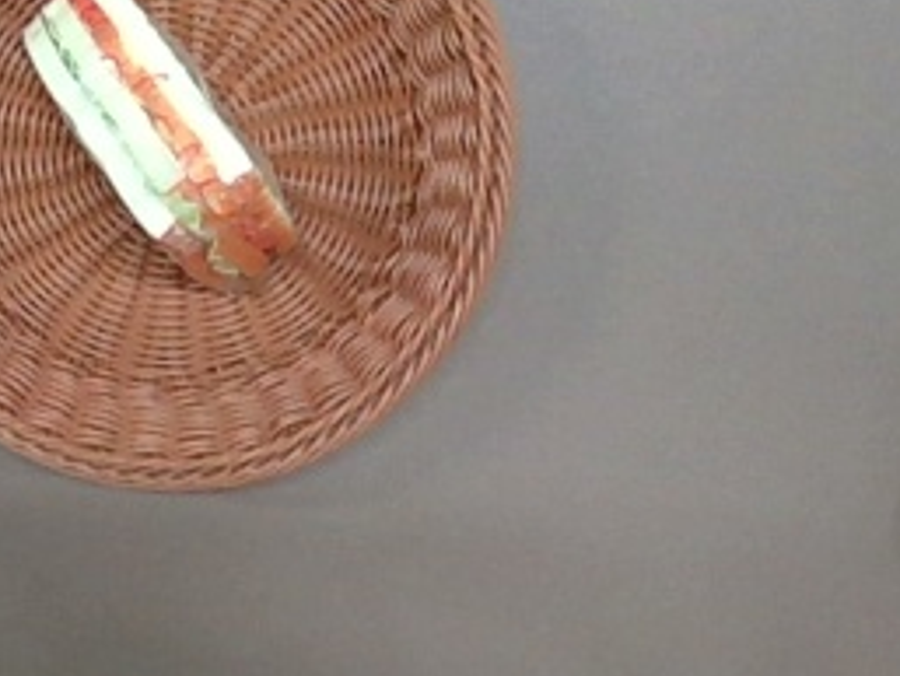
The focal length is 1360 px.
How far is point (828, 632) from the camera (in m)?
0.685
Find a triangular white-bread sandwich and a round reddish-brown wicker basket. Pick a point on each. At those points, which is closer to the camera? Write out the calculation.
Triangular white-bread sandwich: at (124, 85), depth ~ 54.0 cm
Round reddish-brown wicker basket: at (327, 5), depth ~ 60.3 cm
Comparison: 54.0 < 60.3
Answer: triangular white-bread sandwich
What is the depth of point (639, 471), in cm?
66.5
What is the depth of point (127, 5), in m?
0.558
